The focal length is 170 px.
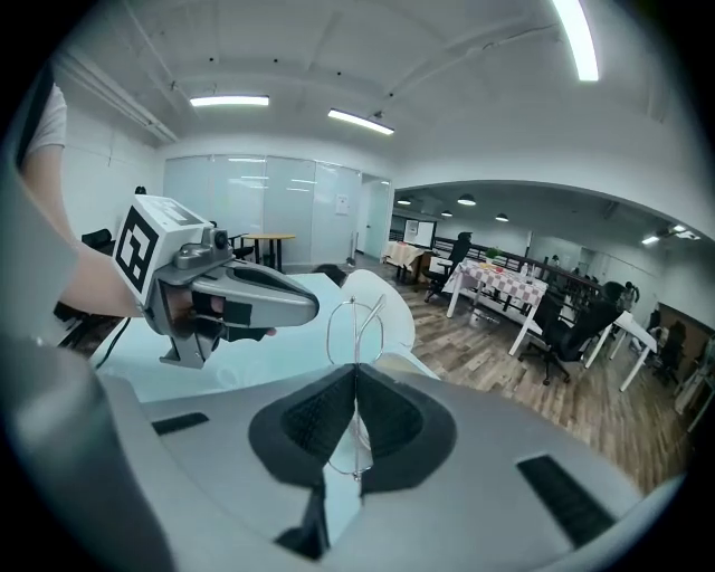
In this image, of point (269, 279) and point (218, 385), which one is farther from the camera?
point (218, 385)

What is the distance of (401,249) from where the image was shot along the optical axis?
2.741m

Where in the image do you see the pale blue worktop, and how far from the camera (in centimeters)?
(223,364), 26.1 centimeters

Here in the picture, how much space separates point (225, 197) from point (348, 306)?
3.757 metres

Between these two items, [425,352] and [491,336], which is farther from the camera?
[491,336]

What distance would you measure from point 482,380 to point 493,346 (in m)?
0.611

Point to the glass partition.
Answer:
[342,203]

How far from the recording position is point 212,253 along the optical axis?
135mm

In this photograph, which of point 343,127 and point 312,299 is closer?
point 312,299

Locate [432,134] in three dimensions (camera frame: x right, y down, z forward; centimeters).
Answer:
(159.9, -316.6, 270.4)

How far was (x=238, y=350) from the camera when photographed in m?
0.305

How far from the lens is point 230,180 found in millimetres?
2546

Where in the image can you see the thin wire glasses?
(355, 336)

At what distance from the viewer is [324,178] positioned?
129.45 inches

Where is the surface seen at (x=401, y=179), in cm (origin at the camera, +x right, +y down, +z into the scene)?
(112.9, -267.5, 384.5)

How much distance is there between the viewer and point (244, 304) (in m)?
0.120

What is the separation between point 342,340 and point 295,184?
370.7 cm

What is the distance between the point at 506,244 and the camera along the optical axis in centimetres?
406.5

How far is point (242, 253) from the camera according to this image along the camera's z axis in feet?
8.770

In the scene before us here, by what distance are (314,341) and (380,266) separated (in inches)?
157.20
